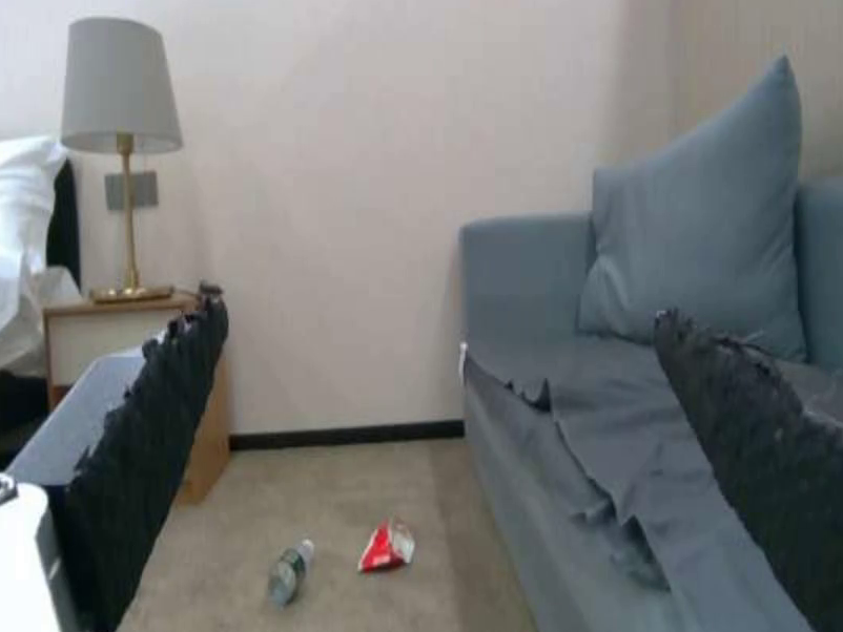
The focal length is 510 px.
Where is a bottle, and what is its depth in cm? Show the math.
Position in the image: (288, 570)
Edges: (274, 603), (306, 538)
Apparent size = sqrt((306 - 274)**2 + (603 - 538)**2) = 72 px
Actual size ~ 14.8 cm
Distance from the camera = focal length * actual size / apparent size = 510 * 14.8 / 72 = 104.8 cm
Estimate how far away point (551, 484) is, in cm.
69.0
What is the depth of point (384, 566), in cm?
112.3
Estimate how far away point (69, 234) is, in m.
1.75
